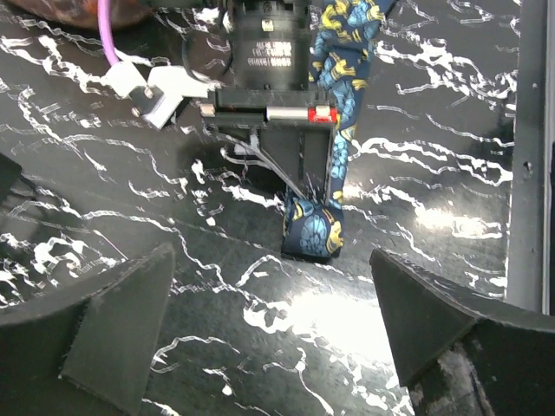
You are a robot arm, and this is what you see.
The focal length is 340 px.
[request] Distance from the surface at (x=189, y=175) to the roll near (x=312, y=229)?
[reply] 0.133 metres
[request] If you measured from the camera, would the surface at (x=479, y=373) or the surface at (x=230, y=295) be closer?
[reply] The surface at (x=479, y=373)
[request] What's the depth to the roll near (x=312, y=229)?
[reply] 0.261 metres
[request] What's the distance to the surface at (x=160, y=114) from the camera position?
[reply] 0.266 metres
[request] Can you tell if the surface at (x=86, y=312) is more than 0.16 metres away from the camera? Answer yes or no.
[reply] No
